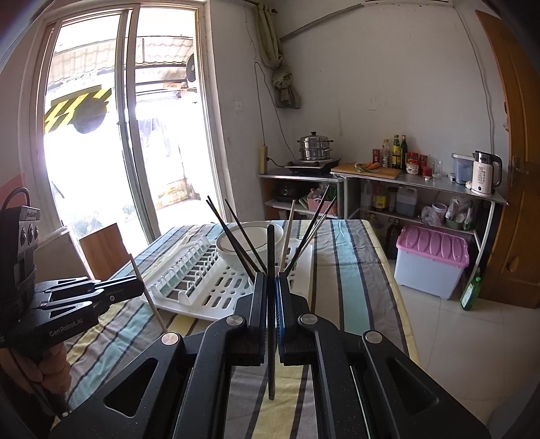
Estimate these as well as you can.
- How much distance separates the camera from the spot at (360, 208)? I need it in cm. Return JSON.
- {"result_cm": 153}
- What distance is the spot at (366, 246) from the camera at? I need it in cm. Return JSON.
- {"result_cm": 50}
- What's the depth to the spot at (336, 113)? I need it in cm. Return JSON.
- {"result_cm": 151}
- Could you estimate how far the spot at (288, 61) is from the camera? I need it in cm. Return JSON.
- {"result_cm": 151}
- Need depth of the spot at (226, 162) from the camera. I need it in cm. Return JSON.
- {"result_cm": 149}
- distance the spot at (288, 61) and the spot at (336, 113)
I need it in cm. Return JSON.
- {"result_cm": 72}
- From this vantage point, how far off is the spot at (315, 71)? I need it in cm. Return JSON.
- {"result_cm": 143}
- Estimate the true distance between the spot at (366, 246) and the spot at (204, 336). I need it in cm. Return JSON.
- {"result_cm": 52}
